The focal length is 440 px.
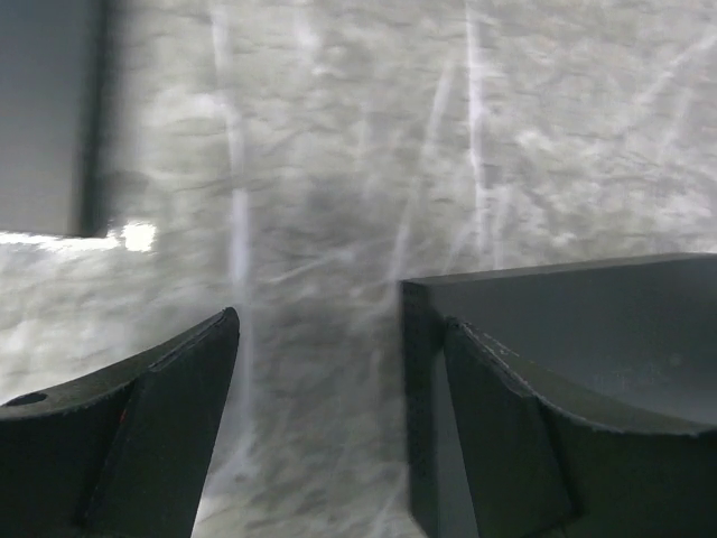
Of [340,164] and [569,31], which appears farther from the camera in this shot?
[569,31]

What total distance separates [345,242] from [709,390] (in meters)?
0.18

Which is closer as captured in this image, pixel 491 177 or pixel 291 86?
pixel 291 86

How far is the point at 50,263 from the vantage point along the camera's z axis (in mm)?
135

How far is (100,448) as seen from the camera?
0.07m

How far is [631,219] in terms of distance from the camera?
0.695ft

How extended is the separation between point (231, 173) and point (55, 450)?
107 mm

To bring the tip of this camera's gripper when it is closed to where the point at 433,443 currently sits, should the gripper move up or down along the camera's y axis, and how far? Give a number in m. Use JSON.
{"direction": "down", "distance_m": 0.044}

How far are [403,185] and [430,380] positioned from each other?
2.93 inches

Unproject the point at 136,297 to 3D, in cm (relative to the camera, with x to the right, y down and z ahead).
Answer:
(-7.3, 0.8, 14.3)

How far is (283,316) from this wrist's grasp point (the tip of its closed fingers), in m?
0.02

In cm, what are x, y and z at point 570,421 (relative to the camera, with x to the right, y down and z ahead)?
(3.1, 2.2, 6.3)

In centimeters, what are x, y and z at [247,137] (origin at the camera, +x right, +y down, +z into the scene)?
(-3.8, -4.7, 15.1)

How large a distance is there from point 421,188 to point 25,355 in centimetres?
14.7

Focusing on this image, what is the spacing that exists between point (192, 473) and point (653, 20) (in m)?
0.27

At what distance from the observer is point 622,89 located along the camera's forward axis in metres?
0.20

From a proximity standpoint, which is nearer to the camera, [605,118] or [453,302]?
[453,302]

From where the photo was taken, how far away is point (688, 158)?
0.22 meters

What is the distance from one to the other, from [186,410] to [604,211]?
0.20m

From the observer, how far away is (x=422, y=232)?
0.576 feet

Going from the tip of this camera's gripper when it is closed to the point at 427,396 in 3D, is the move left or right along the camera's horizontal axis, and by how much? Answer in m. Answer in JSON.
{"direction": "right", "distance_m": 0.031}

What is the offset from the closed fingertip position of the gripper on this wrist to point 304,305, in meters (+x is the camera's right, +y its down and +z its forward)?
(-0.014, -0.005, 0.012)

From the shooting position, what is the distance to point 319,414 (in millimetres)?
166

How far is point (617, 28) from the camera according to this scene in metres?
0.20

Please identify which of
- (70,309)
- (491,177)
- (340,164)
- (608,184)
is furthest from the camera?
(608,184)

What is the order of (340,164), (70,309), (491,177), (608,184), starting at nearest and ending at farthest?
1. (70,309)
2. (340,164)
3. (491,177)
4. (608,184)

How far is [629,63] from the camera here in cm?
20.5
